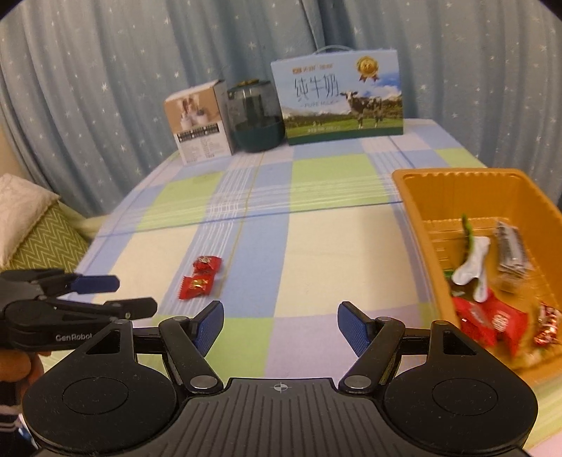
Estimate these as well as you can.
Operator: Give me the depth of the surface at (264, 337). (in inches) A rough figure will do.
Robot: 10 inches
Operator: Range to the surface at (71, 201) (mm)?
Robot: 1057 millimeters
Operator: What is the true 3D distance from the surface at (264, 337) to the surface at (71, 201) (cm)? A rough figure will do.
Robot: 140 centimeters
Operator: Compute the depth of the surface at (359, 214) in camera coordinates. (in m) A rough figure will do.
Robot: 0.35 meters
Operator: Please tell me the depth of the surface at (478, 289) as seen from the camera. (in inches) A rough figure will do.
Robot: 8 inches
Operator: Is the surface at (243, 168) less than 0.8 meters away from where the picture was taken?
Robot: yep
